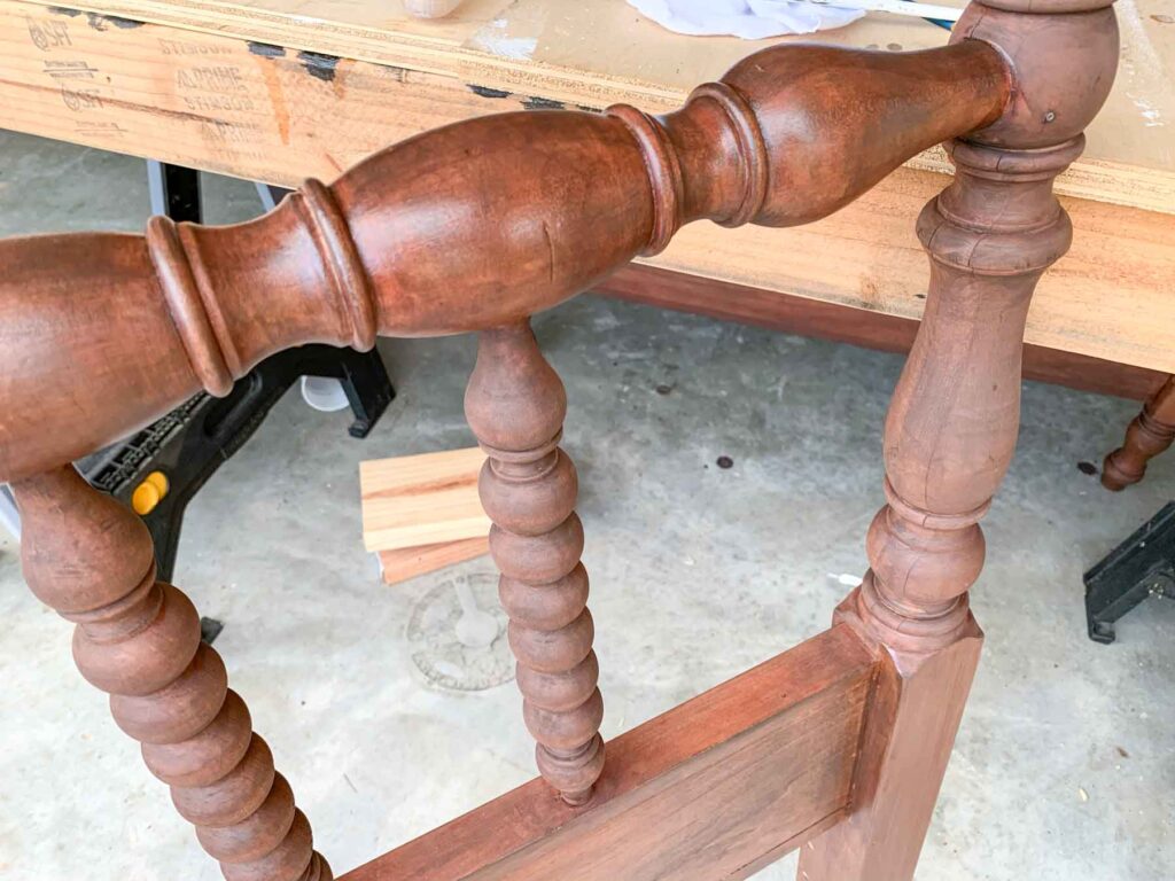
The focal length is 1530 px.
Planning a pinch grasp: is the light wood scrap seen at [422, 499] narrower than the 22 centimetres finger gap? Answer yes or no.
Yes.
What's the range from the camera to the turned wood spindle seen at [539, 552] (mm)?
884 millimetres.
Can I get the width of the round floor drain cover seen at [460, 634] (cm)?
11.9 centimetres.
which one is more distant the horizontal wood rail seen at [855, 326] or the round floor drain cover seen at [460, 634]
The horizontal wood rail.
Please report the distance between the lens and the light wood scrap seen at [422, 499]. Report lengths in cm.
163.8 centimetres.
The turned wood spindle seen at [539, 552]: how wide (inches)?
2.0 inches.
